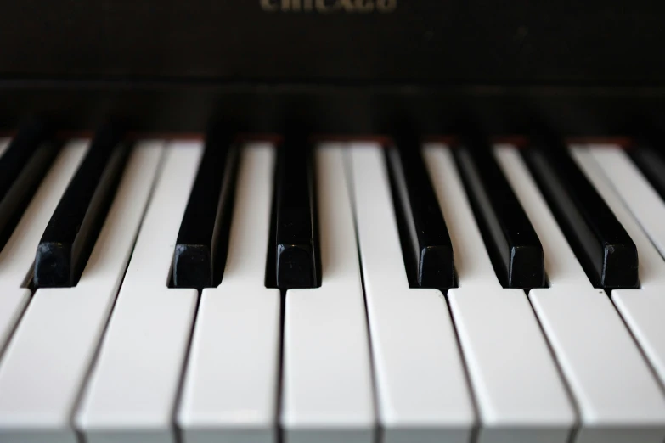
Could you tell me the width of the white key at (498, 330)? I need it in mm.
about 20 mm

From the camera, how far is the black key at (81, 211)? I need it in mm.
about 286 mm

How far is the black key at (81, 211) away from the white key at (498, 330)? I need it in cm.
about 13.0 cm

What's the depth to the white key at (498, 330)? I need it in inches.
about 10.1 in

